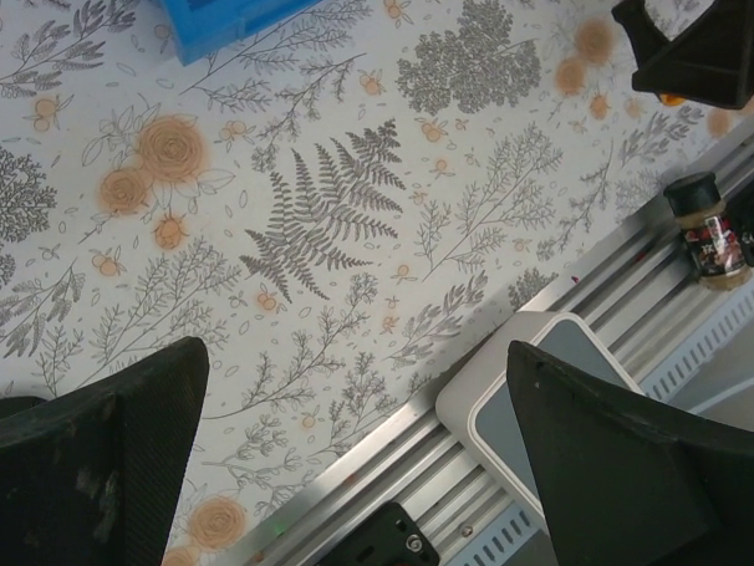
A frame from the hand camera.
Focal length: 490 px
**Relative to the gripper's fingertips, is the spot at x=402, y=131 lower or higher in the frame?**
Higher.

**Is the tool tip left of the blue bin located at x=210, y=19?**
No.

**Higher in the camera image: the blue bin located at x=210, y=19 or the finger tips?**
The blue bin located at x=210, y=19.

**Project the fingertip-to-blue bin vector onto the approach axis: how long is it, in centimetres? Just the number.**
21.5

